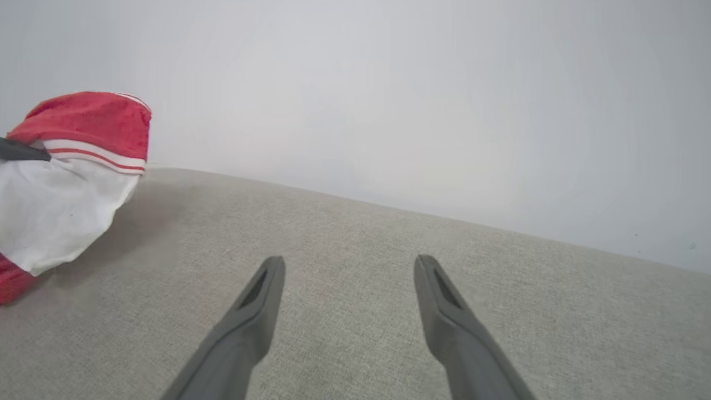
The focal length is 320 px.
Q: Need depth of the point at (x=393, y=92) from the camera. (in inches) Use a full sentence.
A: From the lens, the point at (x=393, y=92) is about 18.5 inches away.
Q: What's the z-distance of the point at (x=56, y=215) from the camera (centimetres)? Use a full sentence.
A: Seen from the camera, the point at (x=56, y=215) lies at a depth of 24.2 centimetres.
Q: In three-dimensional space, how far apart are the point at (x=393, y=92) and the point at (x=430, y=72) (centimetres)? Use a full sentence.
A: The vector from the point at (x=393, y=92) to the point at (x=430, y=72) has a length of 5.8 centimetres.
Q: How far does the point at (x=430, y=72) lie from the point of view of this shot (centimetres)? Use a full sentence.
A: Looking through the camera, the point at (x=430, y=72) is about 43.9 centimetres away.
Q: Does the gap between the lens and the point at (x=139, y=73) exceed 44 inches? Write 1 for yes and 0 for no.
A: 0
